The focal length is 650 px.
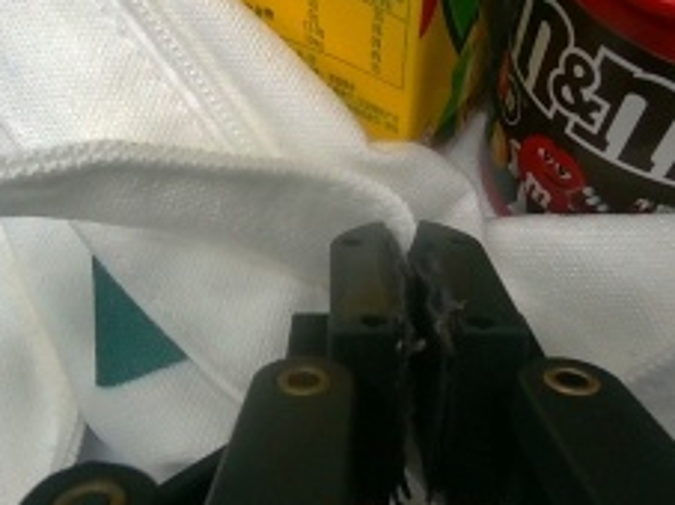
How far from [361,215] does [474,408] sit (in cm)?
3.1

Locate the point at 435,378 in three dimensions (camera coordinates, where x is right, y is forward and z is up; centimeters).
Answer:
(1.2, 7.7, -1.5)

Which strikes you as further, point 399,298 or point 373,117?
point 373,117

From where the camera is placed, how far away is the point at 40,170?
69mm

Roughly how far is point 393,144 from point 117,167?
0.158 feet

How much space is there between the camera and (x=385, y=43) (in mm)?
113

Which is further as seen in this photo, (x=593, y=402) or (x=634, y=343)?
(x=634, y=343)

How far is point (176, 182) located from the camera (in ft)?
0.262

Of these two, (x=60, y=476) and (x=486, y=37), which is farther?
(x=486, y=37)

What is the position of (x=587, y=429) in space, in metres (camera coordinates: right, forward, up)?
(0.024, 0.062, -0.017)

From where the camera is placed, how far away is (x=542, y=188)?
0.111 m

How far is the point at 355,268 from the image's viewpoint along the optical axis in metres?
0.084

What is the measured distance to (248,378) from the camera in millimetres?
90

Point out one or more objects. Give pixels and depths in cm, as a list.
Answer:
- tub (673, 87): 8.9 cm

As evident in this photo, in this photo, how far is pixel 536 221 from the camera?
0.105m

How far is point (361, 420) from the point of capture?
0.240 feet

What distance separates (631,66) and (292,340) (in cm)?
6.0

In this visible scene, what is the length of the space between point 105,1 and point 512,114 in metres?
0.072
